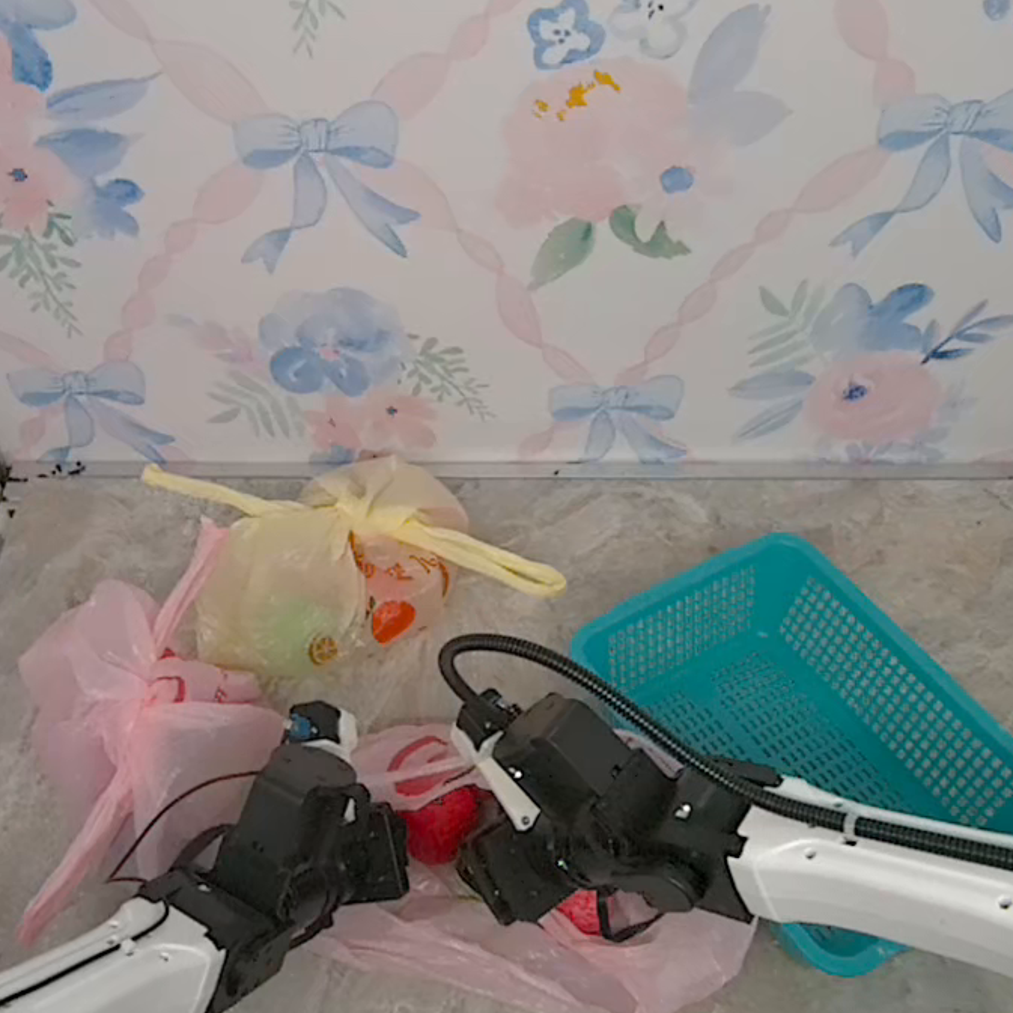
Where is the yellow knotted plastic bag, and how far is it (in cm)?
(363, 560), 104.4 cm
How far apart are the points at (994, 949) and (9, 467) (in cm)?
111.0
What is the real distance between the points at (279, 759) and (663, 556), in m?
0.577
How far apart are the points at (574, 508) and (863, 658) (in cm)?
35.0
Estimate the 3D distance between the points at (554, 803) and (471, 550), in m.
0.398
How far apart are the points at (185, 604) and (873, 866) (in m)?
0.618
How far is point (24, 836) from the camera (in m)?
0.966
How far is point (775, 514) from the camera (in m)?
1.208
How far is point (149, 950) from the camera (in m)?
0.593
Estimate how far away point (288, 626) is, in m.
1.012
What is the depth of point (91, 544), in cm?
117.6
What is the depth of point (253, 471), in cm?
123.4
